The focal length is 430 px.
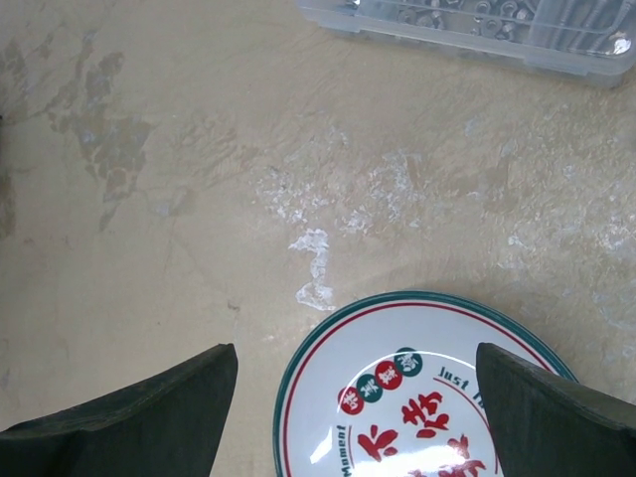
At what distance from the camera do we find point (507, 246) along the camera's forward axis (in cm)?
24.7

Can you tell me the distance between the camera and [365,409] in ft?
0.905

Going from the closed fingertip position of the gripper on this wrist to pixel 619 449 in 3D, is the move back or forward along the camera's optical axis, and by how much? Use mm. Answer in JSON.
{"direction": "back", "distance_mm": 85}

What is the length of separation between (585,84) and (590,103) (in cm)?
1.1

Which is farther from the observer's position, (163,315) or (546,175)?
(163,315)

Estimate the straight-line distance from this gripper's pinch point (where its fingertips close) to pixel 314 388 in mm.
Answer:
154

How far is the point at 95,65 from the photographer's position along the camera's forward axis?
456mm

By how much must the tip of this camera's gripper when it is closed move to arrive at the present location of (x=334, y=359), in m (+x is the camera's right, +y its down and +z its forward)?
(-0.001, 0.041, 0.134)

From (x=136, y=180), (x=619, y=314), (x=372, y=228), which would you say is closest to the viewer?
(x=619, y=314)

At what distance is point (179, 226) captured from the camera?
0.386 m

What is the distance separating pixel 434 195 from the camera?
0.888 feet

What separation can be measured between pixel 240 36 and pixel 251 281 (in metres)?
0.199

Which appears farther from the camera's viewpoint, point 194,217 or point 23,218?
point 23,218

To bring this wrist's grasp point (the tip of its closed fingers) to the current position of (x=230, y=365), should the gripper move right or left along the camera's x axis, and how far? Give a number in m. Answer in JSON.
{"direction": "left", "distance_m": 0.039}

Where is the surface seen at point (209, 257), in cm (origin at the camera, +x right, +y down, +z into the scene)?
(-8.9, 1.6, 36.7)

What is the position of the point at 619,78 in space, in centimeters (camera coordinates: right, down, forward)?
(16.0, -8.6, 21.4)

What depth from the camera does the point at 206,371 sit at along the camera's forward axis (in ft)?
0.384

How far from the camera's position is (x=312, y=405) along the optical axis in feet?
0.942

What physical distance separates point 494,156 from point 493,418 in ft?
0.581

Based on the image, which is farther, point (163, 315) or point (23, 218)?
point (23, 218)

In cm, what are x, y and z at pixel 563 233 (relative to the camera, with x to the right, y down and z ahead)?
(13.9, -0.3, 23.1)

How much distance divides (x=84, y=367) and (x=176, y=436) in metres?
0.409

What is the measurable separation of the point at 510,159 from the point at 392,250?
0.093 m

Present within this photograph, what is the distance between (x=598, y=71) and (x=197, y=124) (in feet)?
0.988

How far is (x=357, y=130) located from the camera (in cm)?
30.1

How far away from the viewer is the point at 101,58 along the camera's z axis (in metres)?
0.451

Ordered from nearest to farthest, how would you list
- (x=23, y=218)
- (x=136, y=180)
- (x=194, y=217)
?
(x=194, y=217) < (x=136, y=180) < (x=23, y=218)
